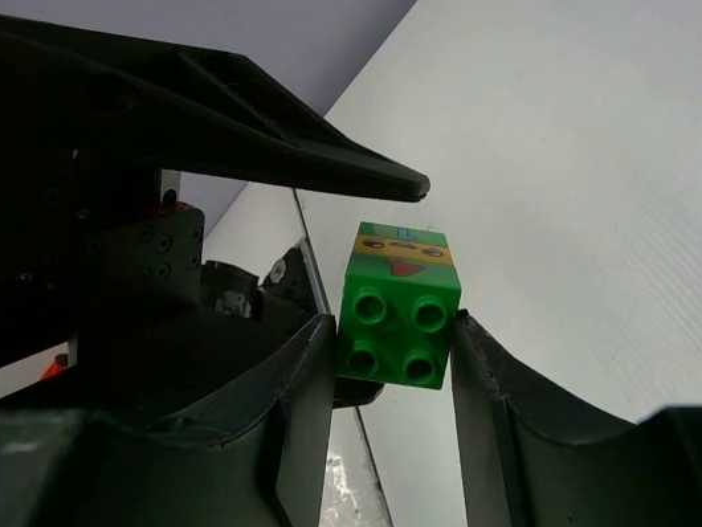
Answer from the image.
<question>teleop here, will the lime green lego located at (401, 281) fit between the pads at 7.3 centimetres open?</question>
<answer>yes</answer>
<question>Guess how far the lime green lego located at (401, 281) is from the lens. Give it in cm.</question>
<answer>13.7 centimetres or so.</answer>
